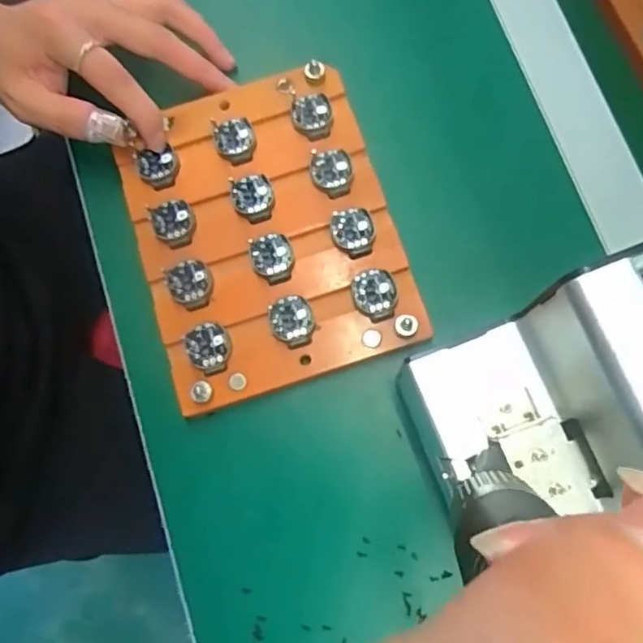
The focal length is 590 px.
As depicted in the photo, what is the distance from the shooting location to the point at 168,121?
37.3 centimetres

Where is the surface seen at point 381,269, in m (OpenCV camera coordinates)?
(0.035, -0.030, 0.345)

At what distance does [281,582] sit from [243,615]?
27mm

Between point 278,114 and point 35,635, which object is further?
point 35,635

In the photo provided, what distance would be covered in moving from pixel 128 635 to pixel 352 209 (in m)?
0.93

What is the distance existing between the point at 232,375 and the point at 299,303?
0.06 metres

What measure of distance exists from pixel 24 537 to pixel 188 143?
31.8cm

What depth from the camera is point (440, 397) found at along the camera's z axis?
0.28m

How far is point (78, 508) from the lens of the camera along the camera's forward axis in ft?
1.53

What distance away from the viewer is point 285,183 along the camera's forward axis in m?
0.36

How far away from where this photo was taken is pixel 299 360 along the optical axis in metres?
0.34

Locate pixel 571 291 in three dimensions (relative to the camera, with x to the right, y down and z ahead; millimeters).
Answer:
(89, -11, 211)

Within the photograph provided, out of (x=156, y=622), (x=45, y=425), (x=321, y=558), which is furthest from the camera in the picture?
(x=156, y=622)

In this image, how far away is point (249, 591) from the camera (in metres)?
0.33

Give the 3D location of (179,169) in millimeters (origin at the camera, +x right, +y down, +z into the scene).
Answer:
(-87, -93, 364)

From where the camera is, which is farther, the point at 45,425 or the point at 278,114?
the point at 45,425

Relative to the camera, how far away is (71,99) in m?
0.34

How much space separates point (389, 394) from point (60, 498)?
288 mm

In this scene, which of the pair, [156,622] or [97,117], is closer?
[97,117]

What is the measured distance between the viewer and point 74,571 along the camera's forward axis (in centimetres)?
98.1

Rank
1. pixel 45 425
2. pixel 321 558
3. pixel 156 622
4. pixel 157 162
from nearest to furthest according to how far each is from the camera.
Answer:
1. pixel 321 558
2. pixel 157 162
3. pixel 45 425
4. pixel 156 622

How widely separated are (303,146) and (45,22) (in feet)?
0.52

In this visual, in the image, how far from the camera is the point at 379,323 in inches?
13.33
